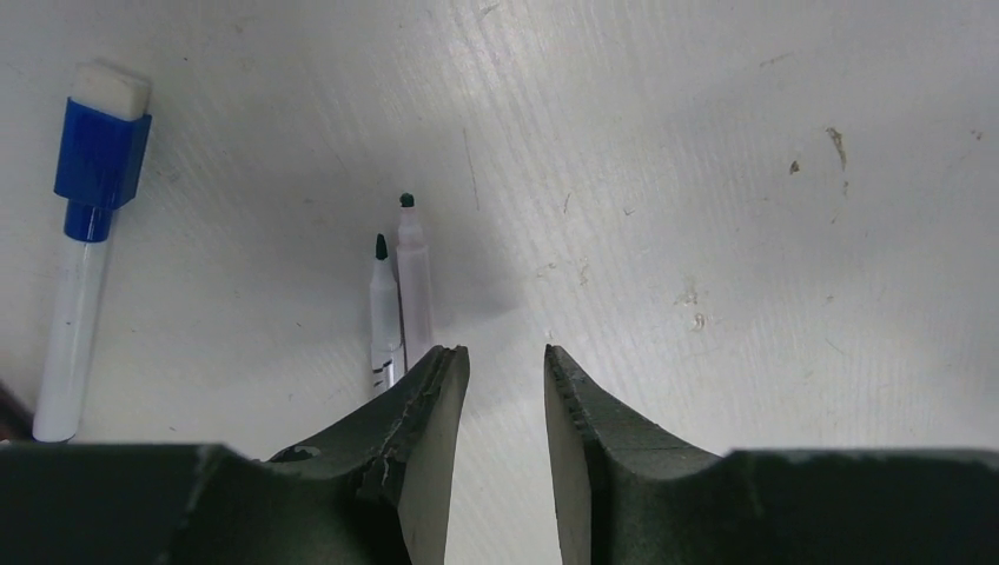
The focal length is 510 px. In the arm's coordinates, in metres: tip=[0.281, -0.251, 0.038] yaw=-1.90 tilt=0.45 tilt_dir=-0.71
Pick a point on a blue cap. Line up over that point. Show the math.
Blue cap: pixel (101, 150)
Where the gripper would land: (490, 315)
Offset right in the image ≈ -0.090 m
Offset up in the image ≈ 0.060 m
Image right, in the arm's axes = (cos(yaw), sin(yaw)) = (cos(-1.90), sin(-1.90)) = (-0.323, -0.946)
Image up, in the arm's axes = (-sin(yaw), cos(yaw)) = (0.946, -0.323)
Move = offset right · image right + offset up · image up = -0.090 · (-0.323, -0.946) + 0.060 · (0.946, -0.323) = (0.086, 0.066) m
Goal = tip + move = (0.281, -0.251) + (0.086, 0.066) = (0.367, -0.185) m
Length of the move = √(0.086² + 0.066²) = 0.108 m
Lined up already (within 0.02 m)? 0.108 ≥ 0.02, so no
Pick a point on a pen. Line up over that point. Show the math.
Pen: pixel (386, 338)
Where the gripper would land: (490, 315)
Offset right in the image ≈ -0.033 m
Offset up in the image ≈ -0.005 m
Image right, in the arm's axes = (cos(yaw), sin(yaw)) = (cos(-1.90), sin(-1.90)) = (-0.323, -0.946)
Image up, in the arm's axes = (-sin(yaw), cos(yaw)) = (0.946, -0.323)
Move = offset right · image right + offset up · image up = -0.033 · (-0.323, -0.946) + (-0.005) · (0.946, -0.323) = (0.006, 0.033) m
Goal = tip + move = (0.281, -0.251) + (0.006, 0.033) = (0.287, -0.218) m
Length of the move = √(0.006² + 0.033²) = 0.034 m
Lined up already (within 0.02 m)? 0.034 ≥ 0.02, so no
